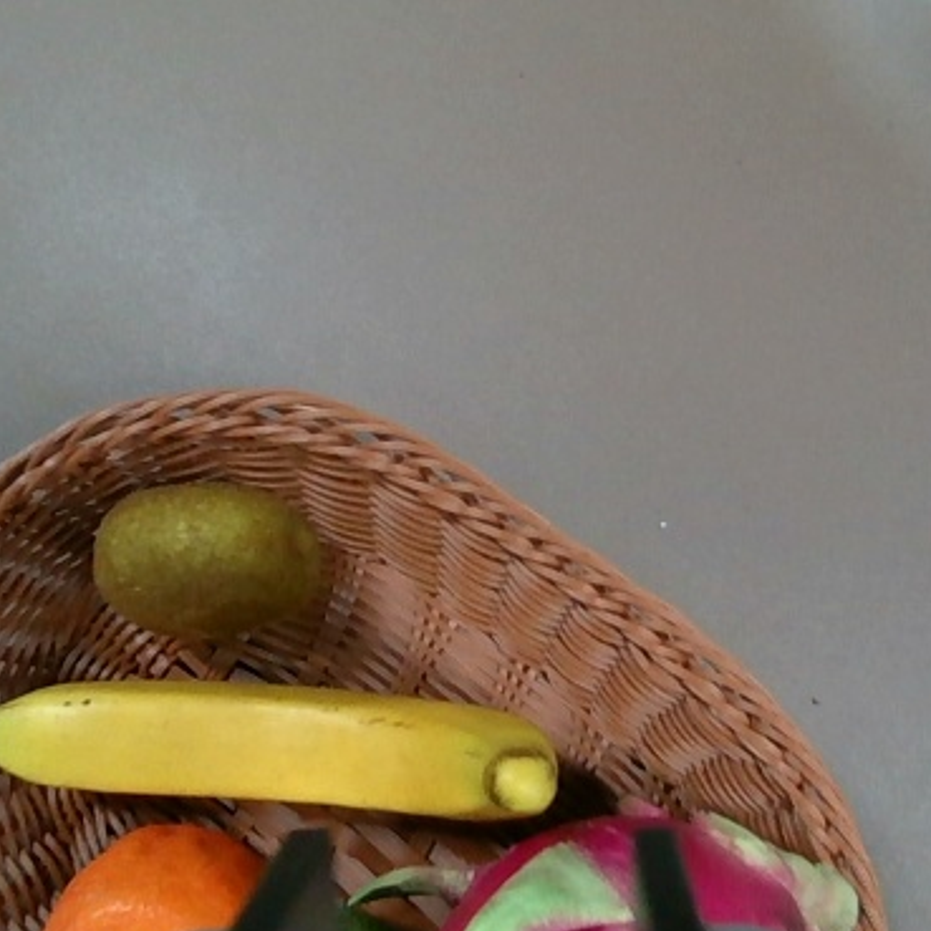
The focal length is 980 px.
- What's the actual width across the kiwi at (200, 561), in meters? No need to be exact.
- 0.07 meters
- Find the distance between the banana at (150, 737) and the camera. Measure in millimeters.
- 308 millimeters
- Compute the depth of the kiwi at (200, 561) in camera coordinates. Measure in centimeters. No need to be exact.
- 30 centimeters
